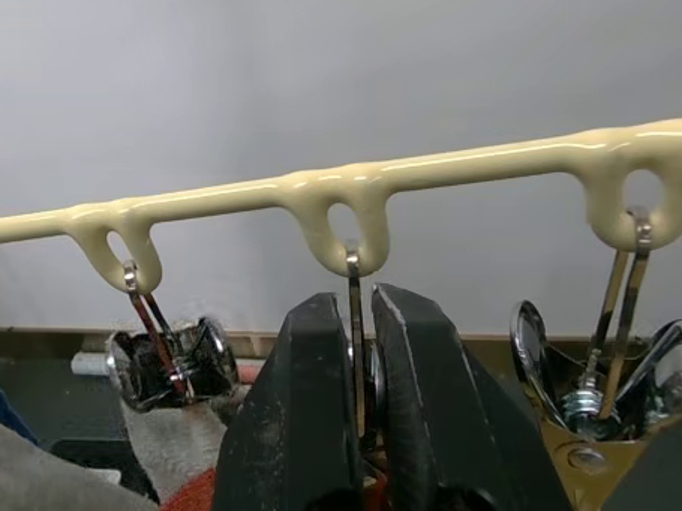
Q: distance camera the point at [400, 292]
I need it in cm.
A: 9.8
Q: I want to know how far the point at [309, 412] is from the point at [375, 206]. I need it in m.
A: 0.056
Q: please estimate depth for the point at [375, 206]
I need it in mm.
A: 115
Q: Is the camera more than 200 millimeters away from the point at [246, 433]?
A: No.
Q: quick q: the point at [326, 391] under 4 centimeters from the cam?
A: No.
